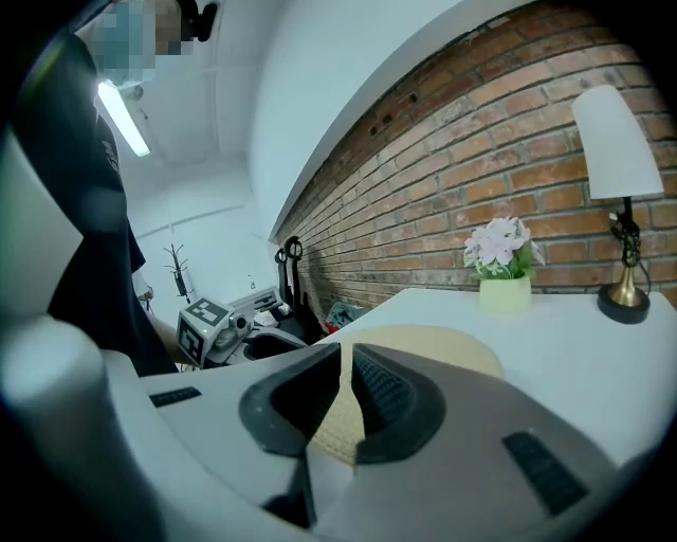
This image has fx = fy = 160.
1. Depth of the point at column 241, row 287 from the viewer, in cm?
approx. 218.8 cm
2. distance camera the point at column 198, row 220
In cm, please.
approx. 197.8 cm
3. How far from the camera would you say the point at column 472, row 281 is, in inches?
approx. 15.8 in
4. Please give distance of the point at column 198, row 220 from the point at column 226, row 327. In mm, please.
approx. 2855 mm
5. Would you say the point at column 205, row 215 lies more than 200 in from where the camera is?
no
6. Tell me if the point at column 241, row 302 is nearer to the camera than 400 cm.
yes
